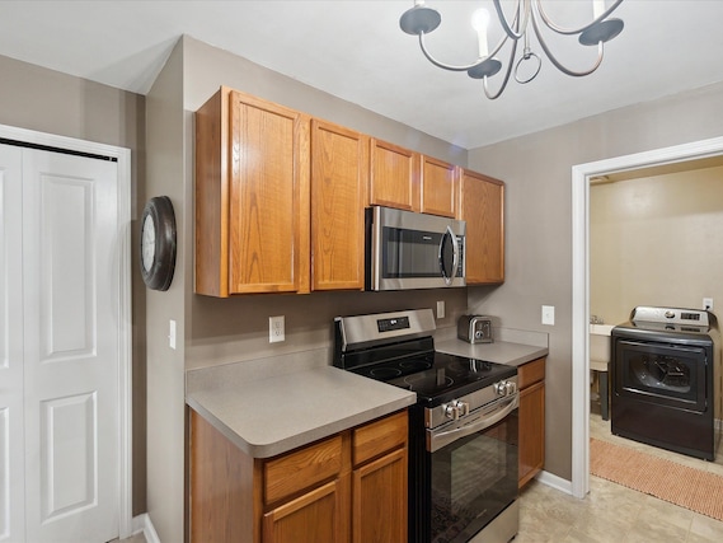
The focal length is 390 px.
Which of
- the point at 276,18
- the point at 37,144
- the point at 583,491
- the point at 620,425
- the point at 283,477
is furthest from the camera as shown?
the point at 620,425

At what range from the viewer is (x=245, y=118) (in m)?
1.58

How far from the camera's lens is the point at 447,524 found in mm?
1728

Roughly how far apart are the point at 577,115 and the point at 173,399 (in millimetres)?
2894

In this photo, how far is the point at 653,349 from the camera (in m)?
3.21

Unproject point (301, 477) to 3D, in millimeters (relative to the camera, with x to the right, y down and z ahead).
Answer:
(-204, 709, 1348)

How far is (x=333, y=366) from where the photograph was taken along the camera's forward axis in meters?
2.18

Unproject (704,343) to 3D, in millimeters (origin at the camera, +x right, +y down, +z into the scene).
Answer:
(2705, 569, 2969)

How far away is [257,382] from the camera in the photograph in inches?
74.5

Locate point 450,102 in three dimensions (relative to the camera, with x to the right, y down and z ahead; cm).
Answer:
(55, -104, 237)

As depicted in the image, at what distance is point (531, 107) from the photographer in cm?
241

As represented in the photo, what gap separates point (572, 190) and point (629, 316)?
85.7 inches

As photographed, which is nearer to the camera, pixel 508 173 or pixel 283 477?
pixel 283 477

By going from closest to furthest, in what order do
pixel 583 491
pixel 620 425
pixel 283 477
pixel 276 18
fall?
pixel 283 477 < pixel 276 18 < pixel 583 491 < pixel 620 425

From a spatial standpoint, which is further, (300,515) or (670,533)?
(670,533)

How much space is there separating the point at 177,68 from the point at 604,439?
415 cm

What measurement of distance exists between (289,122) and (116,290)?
1.38m

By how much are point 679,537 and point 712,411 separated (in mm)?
1318

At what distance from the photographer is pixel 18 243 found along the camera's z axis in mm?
1952

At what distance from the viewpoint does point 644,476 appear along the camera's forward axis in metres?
2.76

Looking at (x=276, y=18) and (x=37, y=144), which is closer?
(x=276, y=18)

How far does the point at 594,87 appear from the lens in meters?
2.14

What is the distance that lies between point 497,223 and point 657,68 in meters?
1.28
